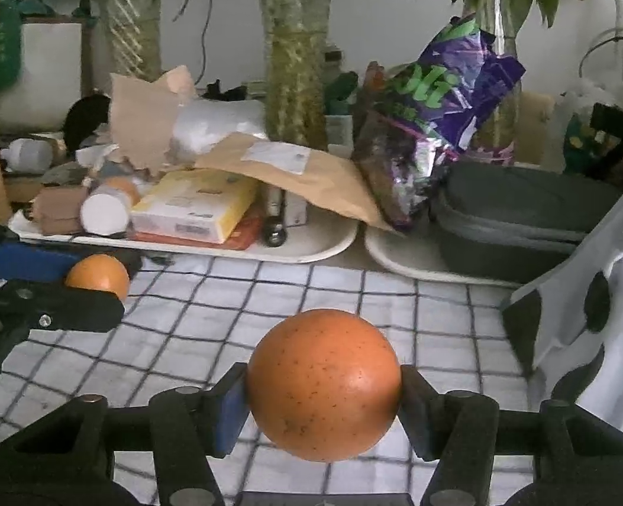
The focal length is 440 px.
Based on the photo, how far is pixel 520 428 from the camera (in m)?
0.08

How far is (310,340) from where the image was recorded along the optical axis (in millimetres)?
117

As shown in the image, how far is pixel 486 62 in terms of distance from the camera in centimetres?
37.0

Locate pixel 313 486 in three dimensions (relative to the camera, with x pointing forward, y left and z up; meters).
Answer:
(0.224, -0.001, -0.130)

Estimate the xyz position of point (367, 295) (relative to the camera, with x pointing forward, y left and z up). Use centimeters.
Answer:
(36.8, -4.6, -3.6)

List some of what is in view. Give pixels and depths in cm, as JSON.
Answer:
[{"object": "larger speckled orange", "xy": [323, 383], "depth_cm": 11.1}]

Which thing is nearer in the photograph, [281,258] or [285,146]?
[281,258]

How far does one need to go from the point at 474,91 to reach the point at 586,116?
6.20 inches

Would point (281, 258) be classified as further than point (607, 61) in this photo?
No

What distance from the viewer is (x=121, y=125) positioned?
0.45m

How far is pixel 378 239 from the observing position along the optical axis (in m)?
0.41

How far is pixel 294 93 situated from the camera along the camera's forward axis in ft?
1.60

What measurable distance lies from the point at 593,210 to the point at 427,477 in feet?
0.87

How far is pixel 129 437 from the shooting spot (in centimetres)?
8.2

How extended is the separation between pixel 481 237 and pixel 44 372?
0.36 m

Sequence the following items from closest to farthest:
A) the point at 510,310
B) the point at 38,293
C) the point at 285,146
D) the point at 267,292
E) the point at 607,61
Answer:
1. the point at 38,293
2. the point at 510,310
3. the point at 267,292
4. the point at 285,146
5. the point at 607,61

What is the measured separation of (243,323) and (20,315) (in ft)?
0.72

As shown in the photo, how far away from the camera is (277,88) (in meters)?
0.49
